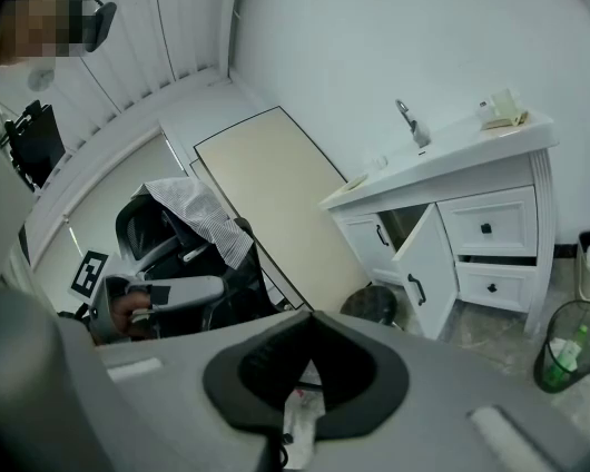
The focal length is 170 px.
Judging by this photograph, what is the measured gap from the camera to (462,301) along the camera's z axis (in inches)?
23.91

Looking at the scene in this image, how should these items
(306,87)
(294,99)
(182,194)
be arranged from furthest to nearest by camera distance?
(294,99) > (306,87) > (182,194)

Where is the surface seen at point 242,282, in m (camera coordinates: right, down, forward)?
(-0.210, 0.183, 0.649)

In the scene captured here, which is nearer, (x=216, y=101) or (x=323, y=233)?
(x=323, y=233)

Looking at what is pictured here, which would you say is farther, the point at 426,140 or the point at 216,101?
the point at 216,101

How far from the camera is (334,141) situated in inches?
47.08

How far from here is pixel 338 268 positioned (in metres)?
1.257

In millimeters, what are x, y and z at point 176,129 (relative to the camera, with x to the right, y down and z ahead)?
(-1390, -1187, 1527)

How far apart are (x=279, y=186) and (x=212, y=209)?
92.6 cm

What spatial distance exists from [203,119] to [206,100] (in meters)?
0.315

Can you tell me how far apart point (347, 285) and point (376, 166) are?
2.948 ft

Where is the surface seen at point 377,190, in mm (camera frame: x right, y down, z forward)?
(297, -162, 546)

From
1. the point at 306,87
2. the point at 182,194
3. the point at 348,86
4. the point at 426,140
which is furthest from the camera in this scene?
the point at 306,87

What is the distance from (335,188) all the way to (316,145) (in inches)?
17.78

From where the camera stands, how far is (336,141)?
117.5 cm

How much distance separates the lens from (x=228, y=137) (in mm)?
1296

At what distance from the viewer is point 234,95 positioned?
1.657m

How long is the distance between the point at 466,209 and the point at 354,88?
0.921 m

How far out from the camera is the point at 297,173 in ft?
4.347

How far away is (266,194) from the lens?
1.266 m

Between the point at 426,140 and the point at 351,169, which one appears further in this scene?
the point at 351,169

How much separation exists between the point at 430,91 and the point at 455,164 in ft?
1.847

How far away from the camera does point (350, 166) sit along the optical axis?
4.065 feet
